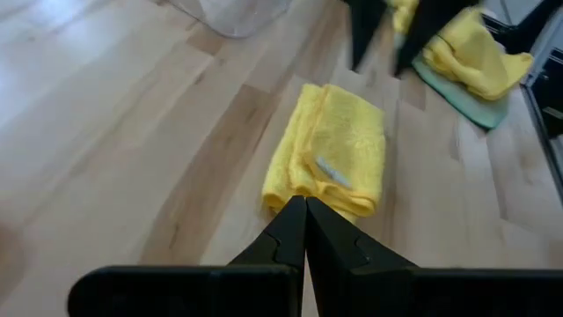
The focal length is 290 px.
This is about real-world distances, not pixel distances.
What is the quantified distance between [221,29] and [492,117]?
0.387 meters

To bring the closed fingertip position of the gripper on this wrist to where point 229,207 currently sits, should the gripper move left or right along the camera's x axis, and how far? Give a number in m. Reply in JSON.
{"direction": "left", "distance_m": 0.053}

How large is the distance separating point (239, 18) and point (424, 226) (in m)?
0.328

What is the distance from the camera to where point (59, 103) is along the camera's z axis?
0.768 feet

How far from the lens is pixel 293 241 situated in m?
0.068

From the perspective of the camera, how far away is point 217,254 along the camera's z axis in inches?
8.07

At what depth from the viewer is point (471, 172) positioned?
0.331m

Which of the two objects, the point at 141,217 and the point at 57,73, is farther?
the point at 57,73

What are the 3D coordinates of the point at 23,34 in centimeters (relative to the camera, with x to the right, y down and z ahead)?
(-24.0, -11.7, 26.1)

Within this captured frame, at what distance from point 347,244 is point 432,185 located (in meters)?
0.275

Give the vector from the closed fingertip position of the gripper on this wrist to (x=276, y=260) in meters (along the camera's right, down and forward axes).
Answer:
(-0.012, 0.002, -0.050)

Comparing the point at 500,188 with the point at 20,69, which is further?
the point at 500,188

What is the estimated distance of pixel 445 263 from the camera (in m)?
0.253

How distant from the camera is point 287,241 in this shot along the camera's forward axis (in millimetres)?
68

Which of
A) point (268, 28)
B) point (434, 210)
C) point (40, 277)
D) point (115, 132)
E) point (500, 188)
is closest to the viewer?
point (40, 277)

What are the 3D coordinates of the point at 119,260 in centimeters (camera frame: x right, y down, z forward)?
(-10.8, 6.5, 18.5)

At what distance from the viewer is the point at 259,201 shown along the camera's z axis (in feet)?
0.777

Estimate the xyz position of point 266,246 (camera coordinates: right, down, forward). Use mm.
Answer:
(-4, 20, 65)

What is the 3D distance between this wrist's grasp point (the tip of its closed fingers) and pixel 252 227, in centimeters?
12.3

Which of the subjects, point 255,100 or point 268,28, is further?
point 268,28

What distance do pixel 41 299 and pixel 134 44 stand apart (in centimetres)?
24.0

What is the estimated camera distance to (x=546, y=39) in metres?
0.487

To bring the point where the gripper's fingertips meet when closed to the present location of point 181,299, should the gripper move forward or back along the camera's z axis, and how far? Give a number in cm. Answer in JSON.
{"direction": "back", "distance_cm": 7.5}

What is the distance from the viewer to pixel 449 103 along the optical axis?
0.398 m

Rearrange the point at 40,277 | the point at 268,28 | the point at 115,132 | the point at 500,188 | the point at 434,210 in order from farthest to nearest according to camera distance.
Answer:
1. the point at 268,28
2. the point at 500,188
3. the point at 434,210
4. the point at 115,132
5. the point at 40,277

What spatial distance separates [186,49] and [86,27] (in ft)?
0.324

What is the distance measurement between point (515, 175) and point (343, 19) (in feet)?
1.058
